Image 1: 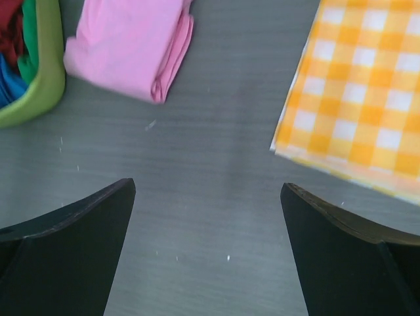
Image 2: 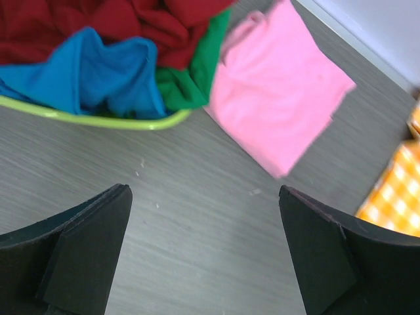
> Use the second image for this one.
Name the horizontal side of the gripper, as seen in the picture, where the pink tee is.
Right
